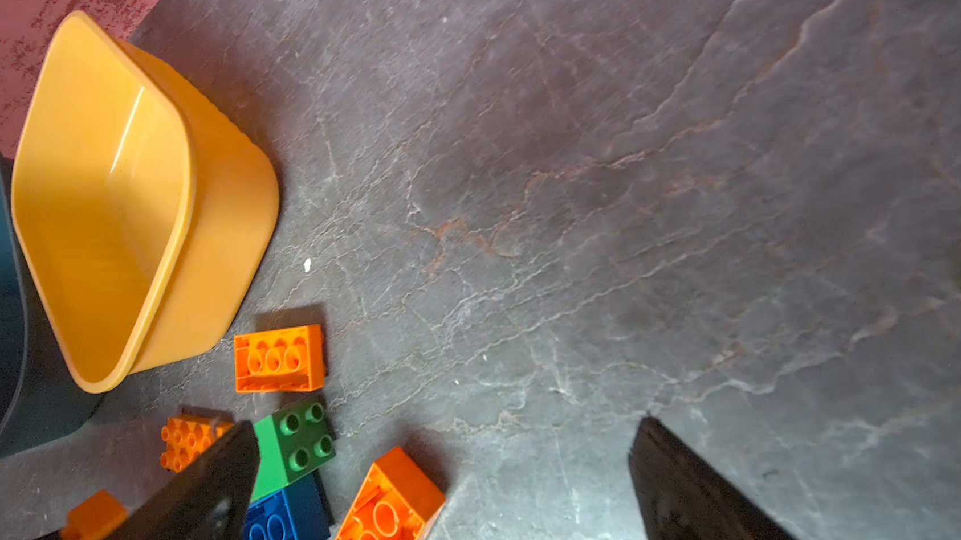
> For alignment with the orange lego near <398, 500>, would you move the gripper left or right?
Left.
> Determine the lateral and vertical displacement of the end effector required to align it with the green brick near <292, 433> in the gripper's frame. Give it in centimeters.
7.3 cm left, then 8.8 cm down.
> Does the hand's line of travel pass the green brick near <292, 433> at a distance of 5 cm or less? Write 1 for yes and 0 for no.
0
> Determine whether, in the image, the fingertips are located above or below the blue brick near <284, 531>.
Above.
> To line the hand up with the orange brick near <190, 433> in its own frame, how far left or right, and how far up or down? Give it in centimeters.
16.3 cm left, then 14.2 cm down.
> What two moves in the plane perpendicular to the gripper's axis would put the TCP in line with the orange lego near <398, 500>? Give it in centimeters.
1.6 cm left, then 8.6 cm down.
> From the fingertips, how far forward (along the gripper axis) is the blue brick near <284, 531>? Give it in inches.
~1.9 in.
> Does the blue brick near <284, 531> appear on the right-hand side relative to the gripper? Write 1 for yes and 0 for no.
0
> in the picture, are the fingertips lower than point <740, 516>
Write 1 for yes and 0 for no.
0.
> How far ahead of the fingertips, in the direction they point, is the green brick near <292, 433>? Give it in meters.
~0.069 m.
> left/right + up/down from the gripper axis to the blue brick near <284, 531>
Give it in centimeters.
7.7 cm left, then 12.9 cm down.
